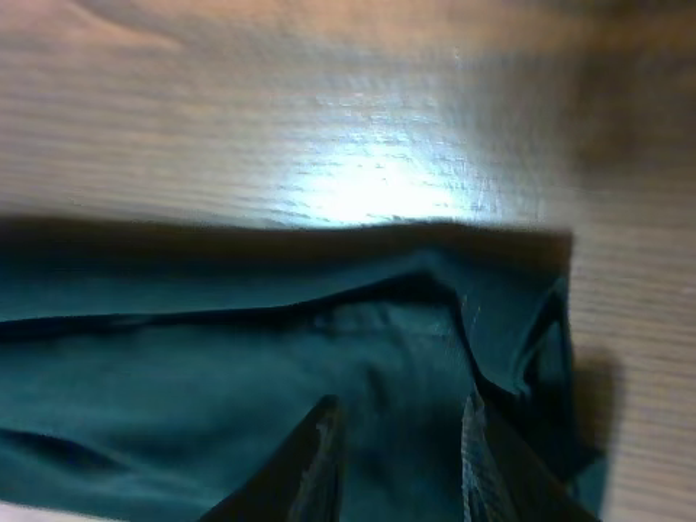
### Sideways distance, fingertips to the black fabric garment near (139, 374)?
Around 0.105 m to the left.

### Depth estimate for the black fabric garment near (139, 374), please.
It's 0.184 m away.

